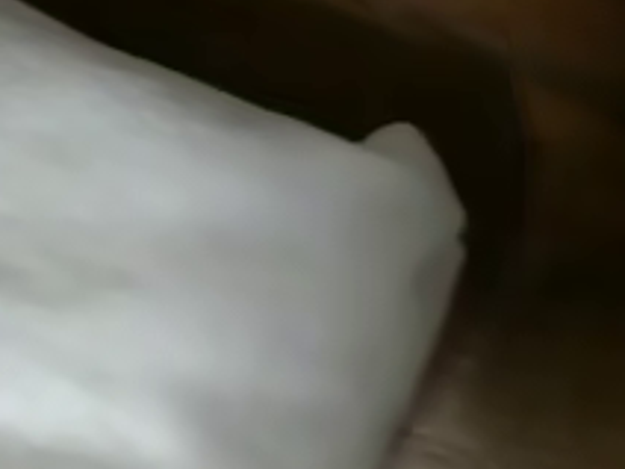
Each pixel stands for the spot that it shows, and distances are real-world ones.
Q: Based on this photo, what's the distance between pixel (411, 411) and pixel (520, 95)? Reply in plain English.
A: Approximately 4.6 centimeters.
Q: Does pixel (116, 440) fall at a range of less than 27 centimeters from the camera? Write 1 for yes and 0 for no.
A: 1
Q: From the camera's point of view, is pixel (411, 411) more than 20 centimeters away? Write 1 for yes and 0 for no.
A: 0
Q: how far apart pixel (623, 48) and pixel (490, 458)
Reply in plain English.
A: Somewhere around 5.8 centimeters.
